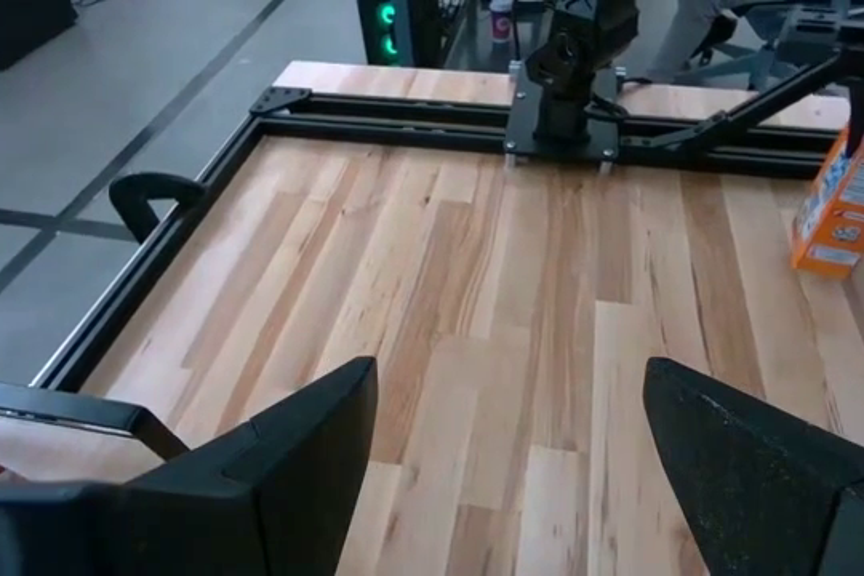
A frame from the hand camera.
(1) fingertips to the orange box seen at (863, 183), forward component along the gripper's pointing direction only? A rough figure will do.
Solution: Approximately 12 in.
